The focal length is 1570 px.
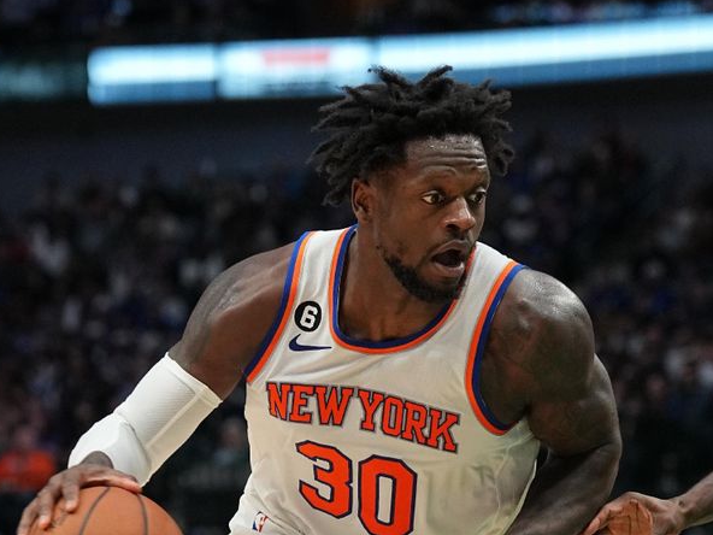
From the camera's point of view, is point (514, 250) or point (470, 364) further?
point (514, 250)

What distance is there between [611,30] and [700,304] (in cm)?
697

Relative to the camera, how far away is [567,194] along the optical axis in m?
21.1

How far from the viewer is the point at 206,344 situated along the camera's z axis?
491 cm

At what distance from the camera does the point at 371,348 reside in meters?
4.77

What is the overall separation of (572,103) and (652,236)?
4719 millimetres

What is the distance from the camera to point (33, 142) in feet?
86.3

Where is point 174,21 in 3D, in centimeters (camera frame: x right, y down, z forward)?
(-292, -395, 2514)

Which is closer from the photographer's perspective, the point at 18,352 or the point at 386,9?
the point at 18,352

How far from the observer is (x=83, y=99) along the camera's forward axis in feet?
81.4

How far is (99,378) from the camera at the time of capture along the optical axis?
1813cm

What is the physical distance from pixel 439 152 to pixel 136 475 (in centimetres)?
138

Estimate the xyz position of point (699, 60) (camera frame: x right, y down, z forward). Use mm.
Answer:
(4914, -2964, 22719)

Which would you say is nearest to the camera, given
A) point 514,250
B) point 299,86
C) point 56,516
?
point 56,516

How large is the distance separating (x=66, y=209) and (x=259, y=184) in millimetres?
2967

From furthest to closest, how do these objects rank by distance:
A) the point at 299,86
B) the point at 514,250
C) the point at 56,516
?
1. the point at 299,86
2. the point at 514,250
3. the point at 56,516

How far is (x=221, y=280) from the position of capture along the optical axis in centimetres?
501

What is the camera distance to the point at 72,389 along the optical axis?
17981mm

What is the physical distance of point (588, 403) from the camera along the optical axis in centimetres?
465

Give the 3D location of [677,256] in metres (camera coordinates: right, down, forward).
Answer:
(3.87, -0.14, 19.10)

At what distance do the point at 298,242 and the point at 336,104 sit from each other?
0.46m

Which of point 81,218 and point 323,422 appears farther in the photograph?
point 81,218

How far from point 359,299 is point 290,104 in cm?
2023
